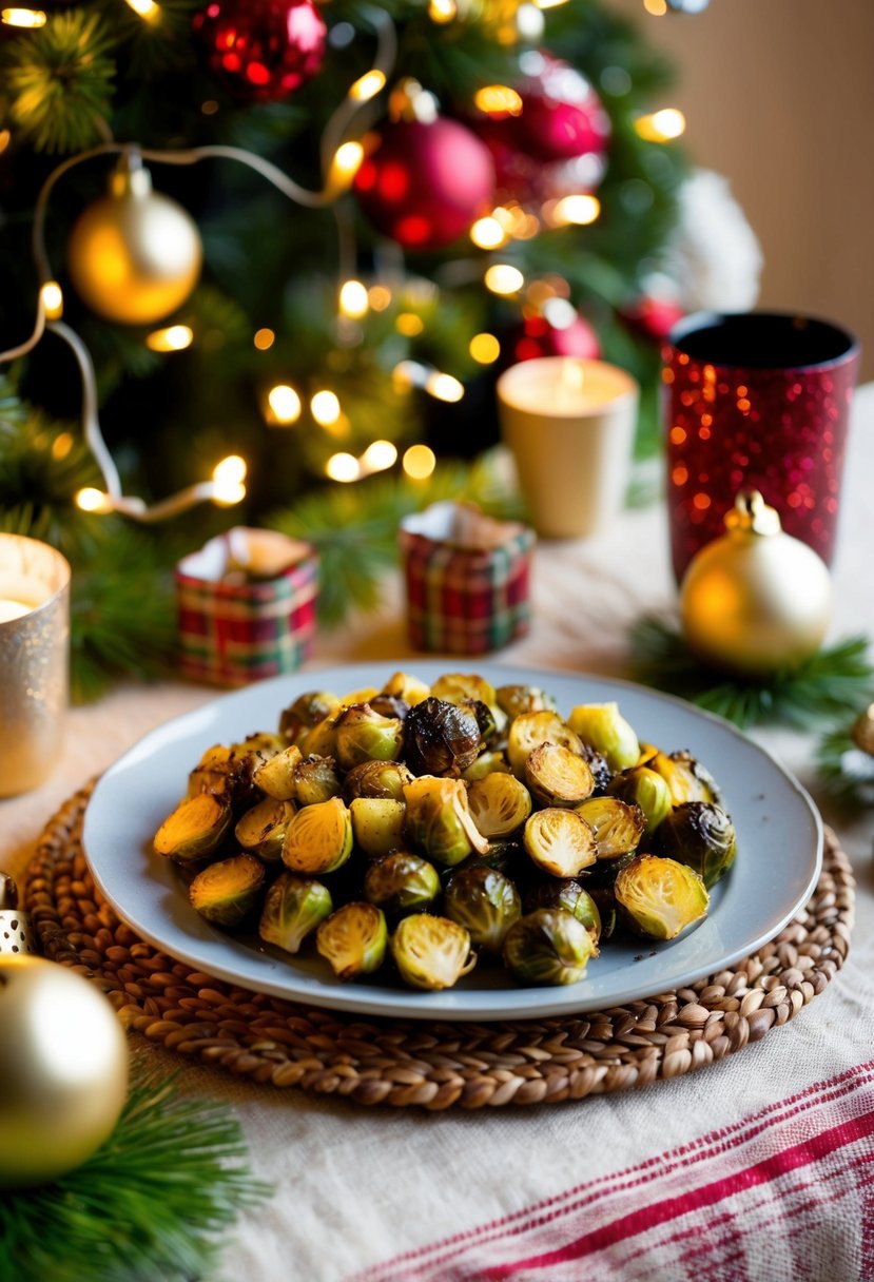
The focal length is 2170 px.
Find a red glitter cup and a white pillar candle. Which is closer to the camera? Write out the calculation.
Red glitter cup: pixel (756, 425), depth ≈ 99.6 cm
White pillar candle: pixel (569, 440), depth ≈ 111.7 cm
Comparison: 99.6 < 111.7
Closer to the camera: red glitter cup
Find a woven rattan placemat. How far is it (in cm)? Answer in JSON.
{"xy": [428, 1045], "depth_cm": 75.8}
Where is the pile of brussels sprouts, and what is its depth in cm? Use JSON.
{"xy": [451, 831], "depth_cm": 75.9}
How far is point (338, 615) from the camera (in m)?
1.074
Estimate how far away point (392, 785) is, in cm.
78.6
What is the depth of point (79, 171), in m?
1.018
